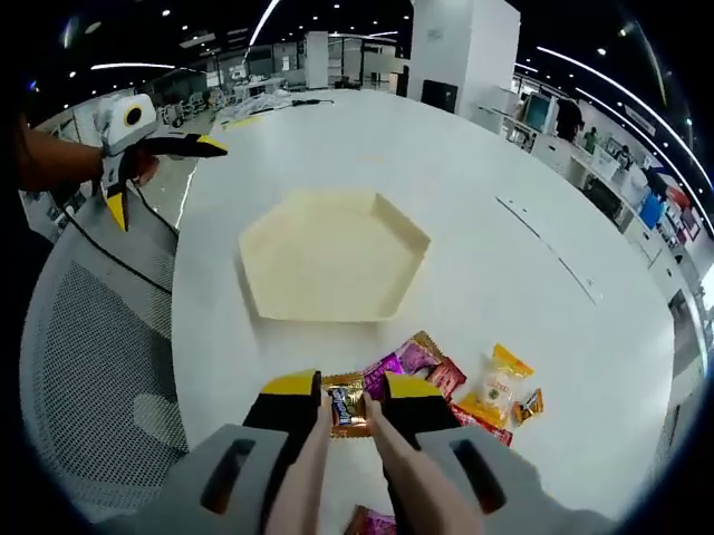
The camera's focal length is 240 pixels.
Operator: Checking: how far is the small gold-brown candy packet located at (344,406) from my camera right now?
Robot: I'd estimate 0.111 m.
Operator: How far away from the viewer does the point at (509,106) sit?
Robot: It's 1.616 m away.
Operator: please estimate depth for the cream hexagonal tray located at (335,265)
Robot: The cream hexagonal tray located at (335,265) sits about 0.266 m away.
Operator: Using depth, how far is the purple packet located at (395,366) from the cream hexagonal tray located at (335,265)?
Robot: Looks like 0.131 m.
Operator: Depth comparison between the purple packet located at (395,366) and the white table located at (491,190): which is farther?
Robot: Probably the white table.
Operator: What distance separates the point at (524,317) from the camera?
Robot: It's about 0.228 m away.
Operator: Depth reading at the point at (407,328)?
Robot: About 0.223 m from the camera.
